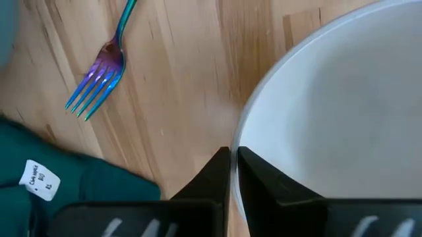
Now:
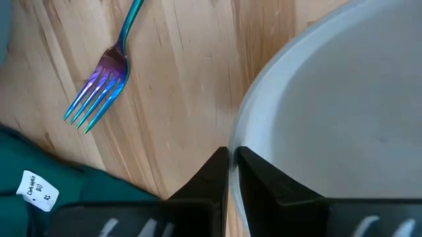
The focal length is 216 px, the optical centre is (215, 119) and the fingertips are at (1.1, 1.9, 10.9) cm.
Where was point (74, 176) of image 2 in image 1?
[75, 165]
